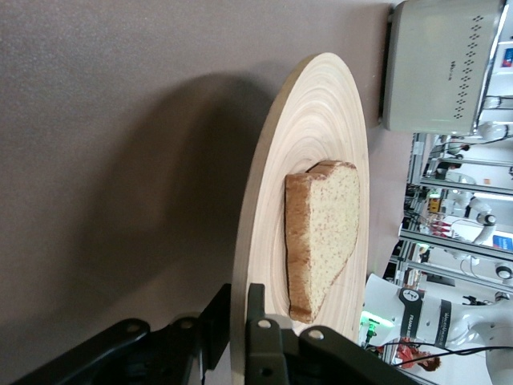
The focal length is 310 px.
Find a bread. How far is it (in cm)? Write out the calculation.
Position in the image: (321, 196)
Opposite edges: (320, 308), (323, 161)
Size in the image = sqrt((323 - 320)^2 + (308 - 161)^2) = 147 px
Actual size ≈ 12.0 cm
Depth = focal length * actual size / size in the image = 310 * 12.0 / 147 = 25.3 cm
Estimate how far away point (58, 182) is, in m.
0.14
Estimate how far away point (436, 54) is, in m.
0.56
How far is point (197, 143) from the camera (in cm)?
20.8
